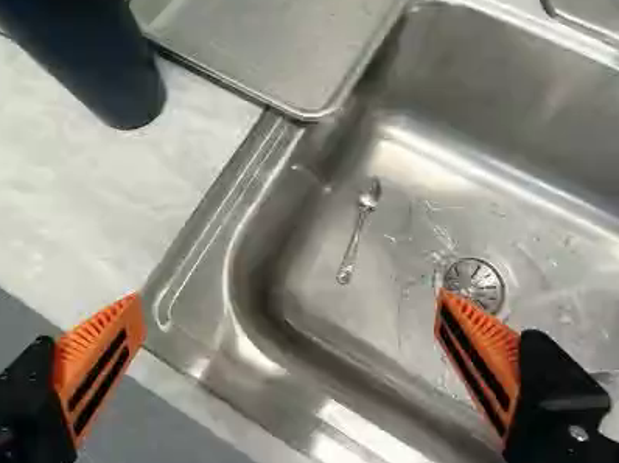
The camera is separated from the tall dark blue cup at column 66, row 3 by 193 mm.
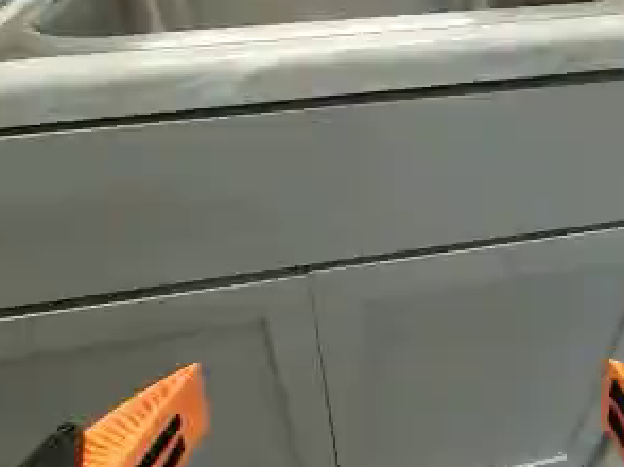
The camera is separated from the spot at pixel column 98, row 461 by 135 mm.
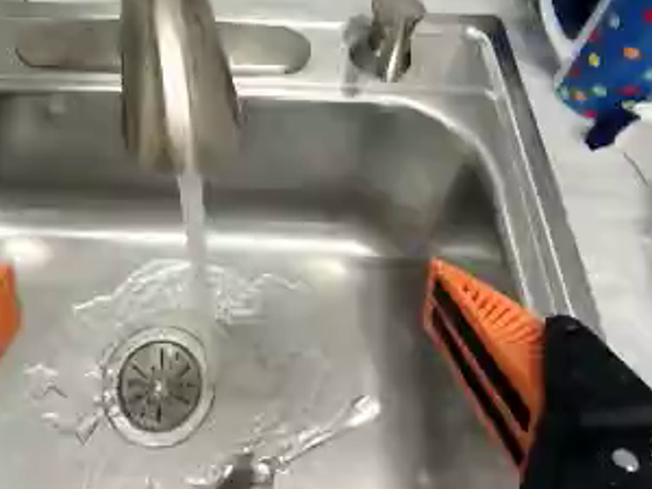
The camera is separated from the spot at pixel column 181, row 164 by 194 mm.
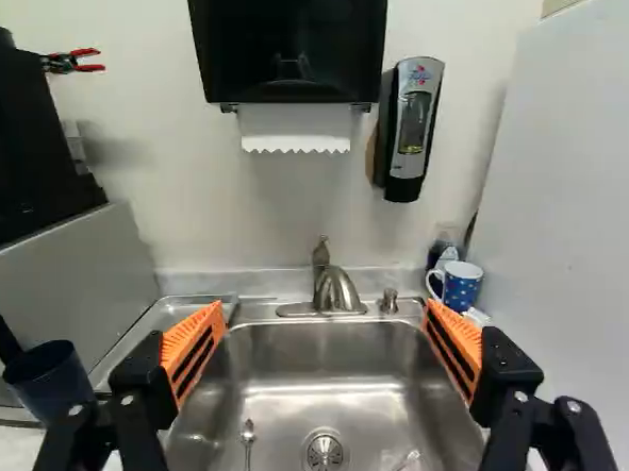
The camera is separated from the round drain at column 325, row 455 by 531 mm.
